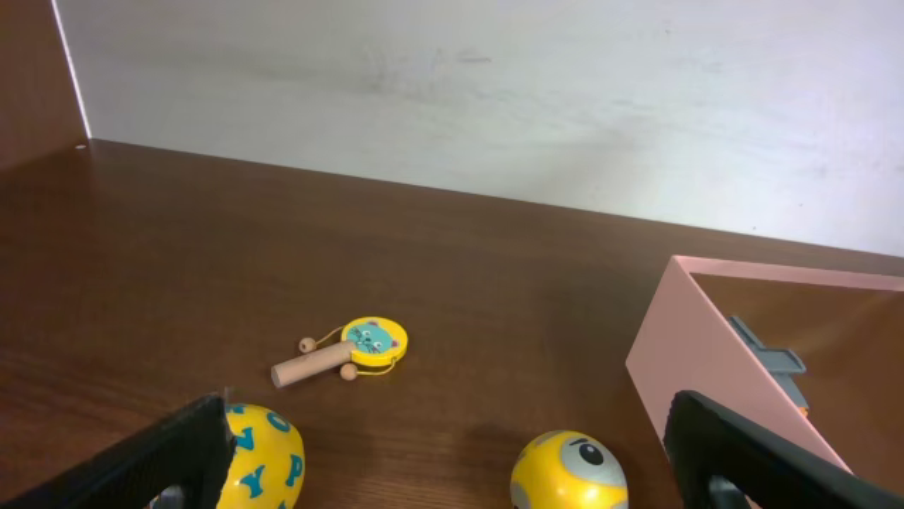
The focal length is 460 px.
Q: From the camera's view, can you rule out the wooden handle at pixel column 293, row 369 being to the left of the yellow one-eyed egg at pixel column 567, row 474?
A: No
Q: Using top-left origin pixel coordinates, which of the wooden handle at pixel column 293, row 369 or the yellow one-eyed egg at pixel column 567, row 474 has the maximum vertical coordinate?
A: The yellow one-eyed egg
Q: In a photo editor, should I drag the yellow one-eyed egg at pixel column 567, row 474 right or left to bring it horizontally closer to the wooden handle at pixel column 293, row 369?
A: Left
